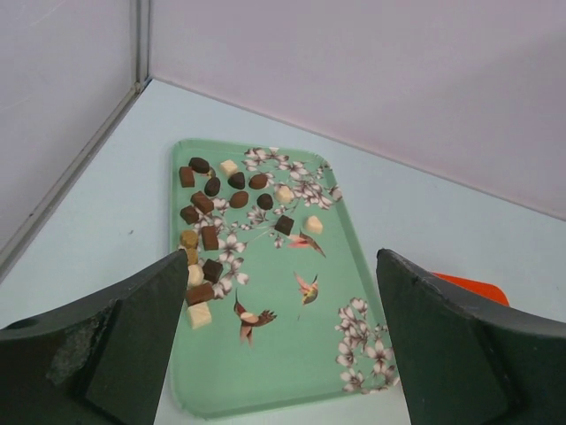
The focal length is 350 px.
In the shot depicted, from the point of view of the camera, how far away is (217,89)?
2.444ft

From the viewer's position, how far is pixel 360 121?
2.501 ft

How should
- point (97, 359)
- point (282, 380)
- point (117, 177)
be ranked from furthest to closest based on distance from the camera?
point (117, 177)
point (282, 380)
point (97, 359)

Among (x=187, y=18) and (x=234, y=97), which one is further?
(x=234, y=97)

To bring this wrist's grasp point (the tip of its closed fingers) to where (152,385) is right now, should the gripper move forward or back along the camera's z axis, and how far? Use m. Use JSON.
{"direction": "back", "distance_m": 0.041}

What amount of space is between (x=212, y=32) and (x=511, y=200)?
2.667ft

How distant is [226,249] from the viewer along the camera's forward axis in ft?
1.686

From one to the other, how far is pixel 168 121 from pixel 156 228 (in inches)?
9.79

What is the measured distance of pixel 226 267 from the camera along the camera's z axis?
49.5 centimetres

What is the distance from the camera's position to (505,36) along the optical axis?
60.4cm

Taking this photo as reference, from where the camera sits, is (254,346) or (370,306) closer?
(254,346)

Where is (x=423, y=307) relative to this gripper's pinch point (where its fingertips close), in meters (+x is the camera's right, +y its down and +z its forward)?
(0.041, 0.009, -0.051)

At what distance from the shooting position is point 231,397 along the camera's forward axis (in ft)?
1.294

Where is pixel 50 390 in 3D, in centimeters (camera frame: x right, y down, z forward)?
(-4.4, 3.3, 6.4)

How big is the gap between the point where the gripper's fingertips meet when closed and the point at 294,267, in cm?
38.9

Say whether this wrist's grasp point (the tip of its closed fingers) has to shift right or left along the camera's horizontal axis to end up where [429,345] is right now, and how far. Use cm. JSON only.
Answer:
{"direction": "right", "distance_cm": 4.1}

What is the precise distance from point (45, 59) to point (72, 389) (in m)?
0.495

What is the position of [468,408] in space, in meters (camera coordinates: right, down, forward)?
(0.041, 0.044, 0.077)

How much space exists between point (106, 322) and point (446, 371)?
0.084 metres

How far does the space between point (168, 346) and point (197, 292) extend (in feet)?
1.092

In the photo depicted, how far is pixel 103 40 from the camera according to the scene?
21.66 inches

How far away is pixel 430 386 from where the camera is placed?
94 millimetres

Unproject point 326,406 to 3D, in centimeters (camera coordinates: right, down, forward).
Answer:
(5.0, 23.5, 42.2)

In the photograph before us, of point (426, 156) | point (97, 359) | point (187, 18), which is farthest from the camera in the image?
point (426, 156)

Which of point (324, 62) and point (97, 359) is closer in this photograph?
point (97, 359)

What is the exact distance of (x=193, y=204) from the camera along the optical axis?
0.544m

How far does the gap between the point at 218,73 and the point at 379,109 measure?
13.68 inches
